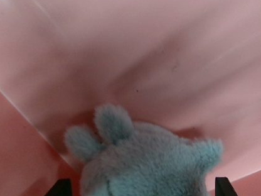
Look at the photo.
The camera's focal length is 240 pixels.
Question: Find the real distance, not the image one, between the pink bin at [221, 36] and pixel [173, 67]. [inches] Reply in plain English.
Answer: The pink bin at [221, 36] and pixel [173, 67] sit about 1.5 inches from each other.

Question: Distance, pixel [35, 186] to pixel [103, 111] in inches? Reply in plain English.
Answer: The straight-line distance between pixel [35, 186] and pixel [103, 111] is 2.9 inches.

Question: i need the depth for the pink bin at [221, 36]
[inches] Reply in plain English.
Answer: The pink bin at [221, 36] is at a depth of 6.0 inches.

Question: Could you estimate how far pixel [35, 186] is from the camera in inches? Reply in plain English.
Answer: Measured from the camera, pixel [35, 186] is 6.9 inches away.

